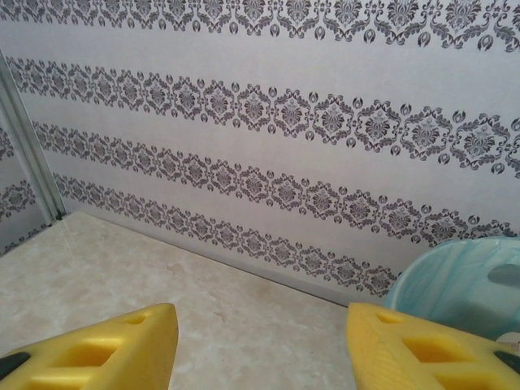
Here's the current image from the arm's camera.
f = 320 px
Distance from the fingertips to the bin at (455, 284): 293 millimeters.
